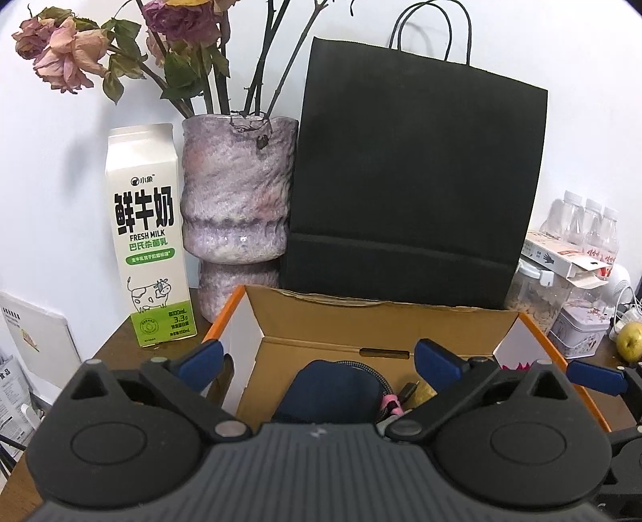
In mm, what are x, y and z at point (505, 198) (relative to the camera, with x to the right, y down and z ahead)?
(184, -69, 250)

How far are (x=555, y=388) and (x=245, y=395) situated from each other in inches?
9.57

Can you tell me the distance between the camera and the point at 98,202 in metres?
0.393

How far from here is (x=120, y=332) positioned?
298mm

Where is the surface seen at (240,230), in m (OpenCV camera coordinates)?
(-0.074, -0.036, 0.275)

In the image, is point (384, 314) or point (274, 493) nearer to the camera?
point (274, 493)

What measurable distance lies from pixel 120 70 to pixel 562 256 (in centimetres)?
48.8

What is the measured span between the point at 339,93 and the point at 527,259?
11.51 inches

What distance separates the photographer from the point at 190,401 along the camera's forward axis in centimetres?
6.8

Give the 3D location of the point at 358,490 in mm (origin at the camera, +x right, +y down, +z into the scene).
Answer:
(7, 39, 41)

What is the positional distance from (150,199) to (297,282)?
0.547 feet

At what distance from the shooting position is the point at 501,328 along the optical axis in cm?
29.9

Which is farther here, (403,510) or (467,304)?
(467,304)

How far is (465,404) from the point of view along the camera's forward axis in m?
0.068

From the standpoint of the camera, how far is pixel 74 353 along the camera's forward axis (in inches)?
21.21

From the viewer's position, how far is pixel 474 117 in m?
0.228

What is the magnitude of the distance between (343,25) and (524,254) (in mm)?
366

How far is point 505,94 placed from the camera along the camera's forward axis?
0.211 meters

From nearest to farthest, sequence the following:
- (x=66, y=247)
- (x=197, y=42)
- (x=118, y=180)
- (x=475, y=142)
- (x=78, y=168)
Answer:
(x=197, y=42), (x=118, y=180), (x=475, y=142), (x=78, y=168), (x=66, y=247)

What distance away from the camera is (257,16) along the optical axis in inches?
11.03

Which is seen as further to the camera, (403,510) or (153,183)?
(153,183)

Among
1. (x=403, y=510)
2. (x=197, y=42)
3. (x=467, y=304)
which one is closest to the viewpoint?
(x=403, y=510)

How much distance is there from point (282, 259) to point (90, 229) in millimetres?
384
